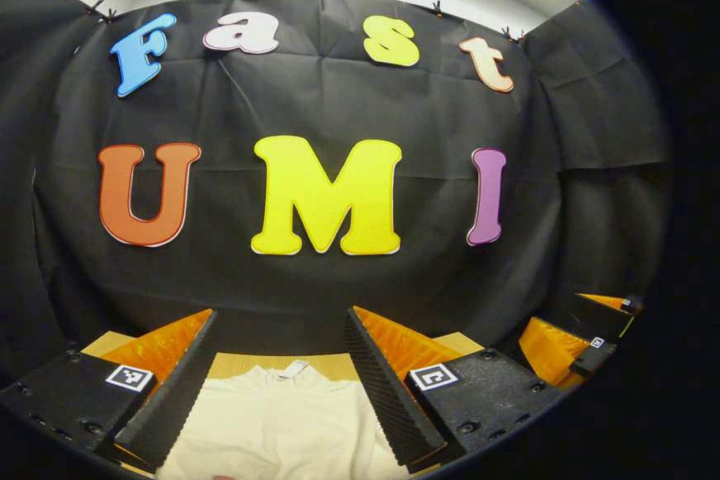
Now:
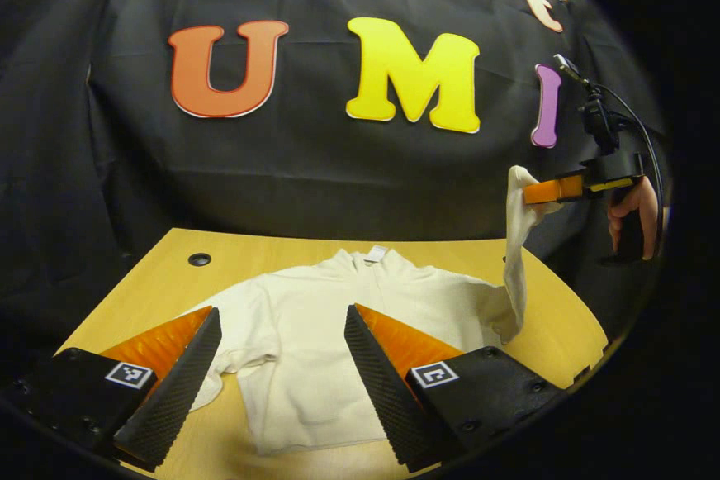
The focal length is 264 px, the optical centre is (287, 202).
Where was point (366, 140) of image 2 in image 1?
[274, 271]
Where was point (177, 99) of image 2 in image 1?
[104, 221]
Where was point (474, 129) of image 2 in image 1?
[393, 249]
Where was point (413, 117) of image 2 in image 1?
[321, 248]
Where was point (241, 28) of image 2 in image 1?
[159, 151]
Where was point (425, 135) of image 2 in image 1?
[337, 262]
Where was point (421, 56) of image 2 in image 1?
[331, 177]
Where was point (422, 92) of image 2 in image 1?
[331, 219]
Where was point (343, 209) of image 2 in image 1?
[257, 335]
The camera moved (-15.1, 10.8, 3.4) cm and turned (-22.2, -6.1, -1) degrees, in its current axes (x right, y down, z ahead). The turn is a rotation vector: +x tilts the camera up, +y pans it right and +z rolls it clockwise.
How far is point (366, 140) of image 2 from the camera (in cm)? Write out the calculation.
Match in image 1: (274, 271)
Lens distortion: too large to triangulate
Estimated depth: about 57.4 cm
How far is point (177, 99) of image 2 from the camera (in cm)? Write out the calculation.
Match in image 1: (104, 221)
Lens distortion: too large to triangulate
Estimated depth: about 59.1 cm
